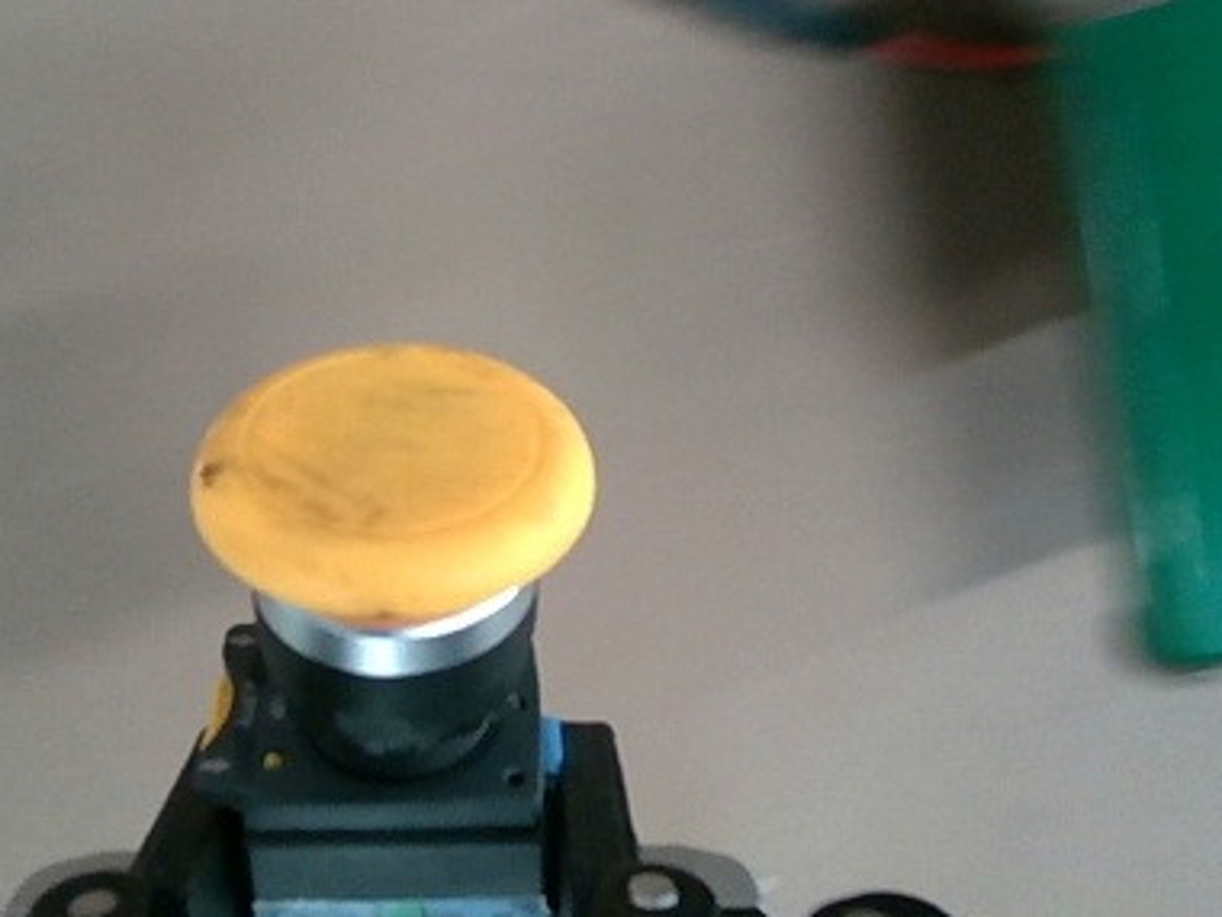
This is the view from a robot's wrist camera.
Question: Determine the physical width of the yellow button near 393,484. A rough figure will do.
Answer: roughly 4 cm

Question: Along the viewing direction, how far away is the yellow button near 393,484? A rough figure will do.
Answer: roughly 11 cm

